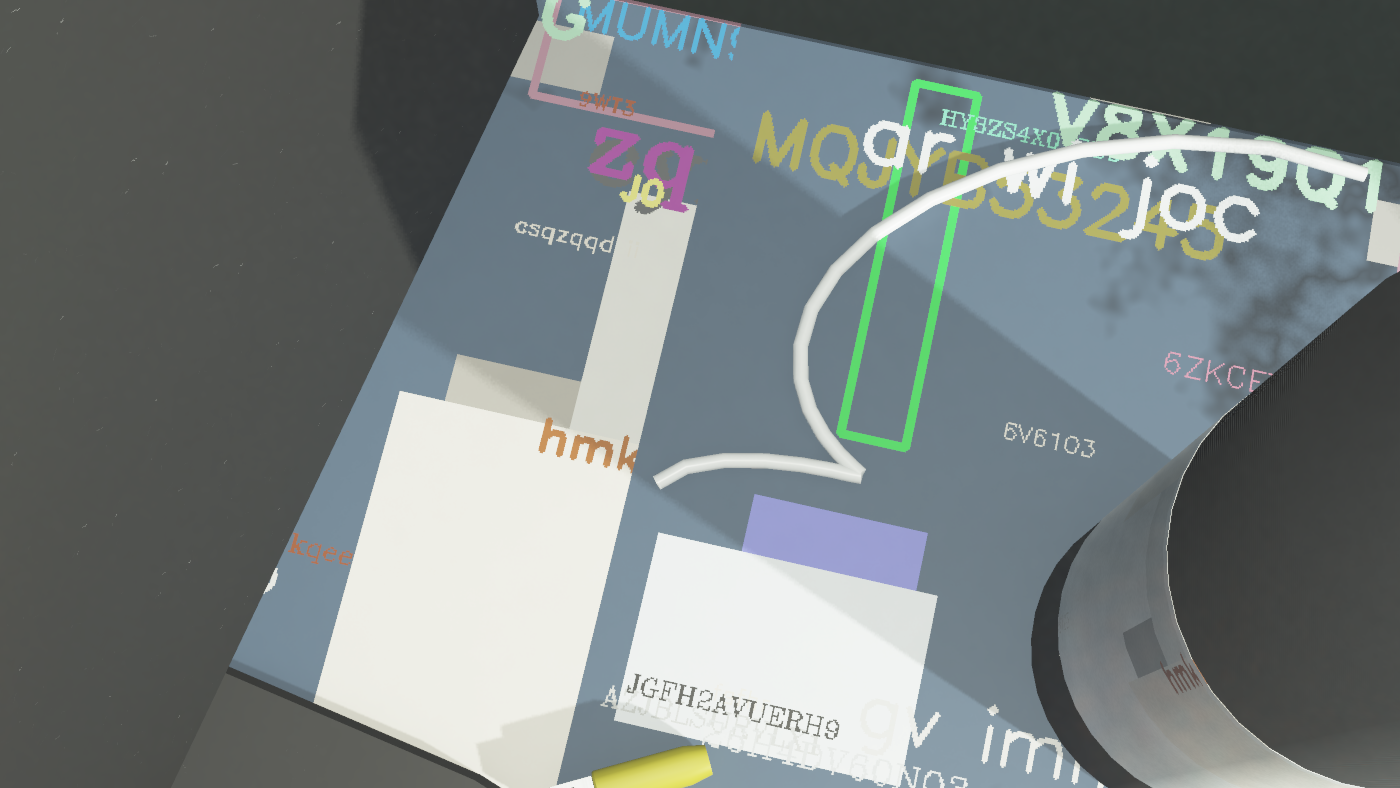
From the viewpoint of this photo, the spot at pixel (991,272) is 0.555 meters away.
Relative to the camera, the spot at pixel (347,202) sits at a depth of 0.391 meters.
The distance from the spot at pixel (306,350) to the spot at pixel (347,202) is 0.035 meters.
The range from the camera to the spot at pixel (316,341) is 0.408 meters.
Measured from the camera, the spot at pixel (306,350) is 0.404 meters away.
The depth of the spot at pixel (454,31) is 0.417 meters.
The camera's distance to the spot at pixel (386,198) comes out to 0.417 meters.
The spot at pixel (1199,764) is at a depth of 0.419 meters.
